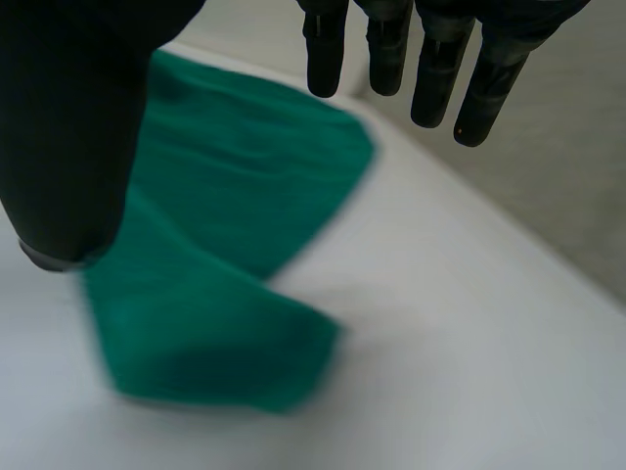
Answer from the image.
At what distance from the camera does the spot at <489, 211> appear?
A) 1657mm B) 664mm C) 1049mm
-> B
Estimate depth: the spot at <34, 446>.
A) 41mm B) 82mm C) 163mm D) 324mm
-> C
Tell me if the spot at <584, 52> is nearer to the camera than 900mm.
A) No B) Yes
-> B
Which is further into the scene, the spot at <518, 258> or the spot at <473, 200>?
A) the spot at <473, 200> B) the spot at <518, 258>
-> A
Depth to the spot at <604, 175>, please.
A) 577mm B) 1072mm
-> A
What's the z-distance of the spot at <166, 56> from the camera?
A) 150mm B) 593mm C) 75mm D) 298mm
-> B
